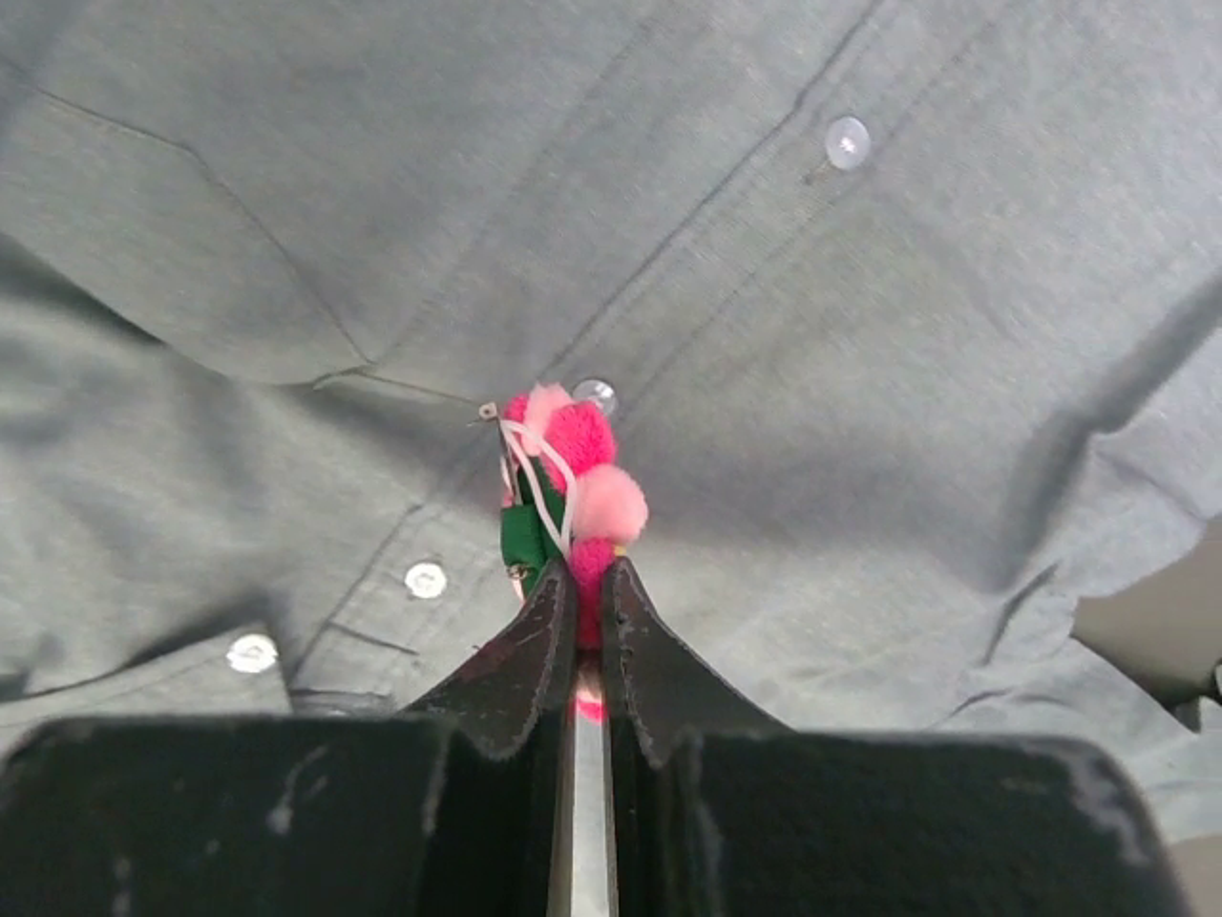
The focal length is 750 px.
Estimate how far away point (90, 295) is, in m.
0.163
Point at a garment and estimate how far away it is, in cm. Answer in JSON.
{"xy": [905, 344], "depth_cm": 21.1}
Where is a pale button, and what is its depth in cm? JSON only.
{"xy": [252, 654], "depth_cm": 20.5}
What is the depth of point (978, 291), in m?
0.207
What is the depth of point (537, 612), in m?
0.110
